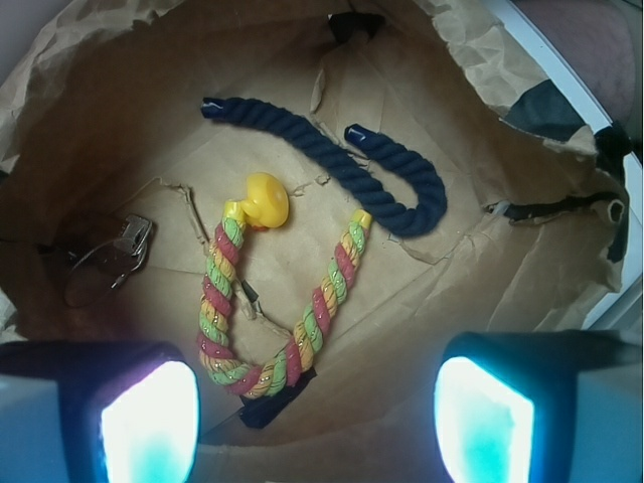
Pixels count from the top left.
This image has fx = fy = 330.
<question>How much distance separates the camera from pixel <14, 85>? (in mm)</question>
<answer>It's 118 mm away.</answer>
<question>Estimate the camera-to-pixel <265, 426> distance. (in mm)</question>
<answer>About 196 mm.</answer>
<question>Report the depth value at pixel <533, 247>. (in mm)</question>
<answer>Approximately 154 mm.</answer>
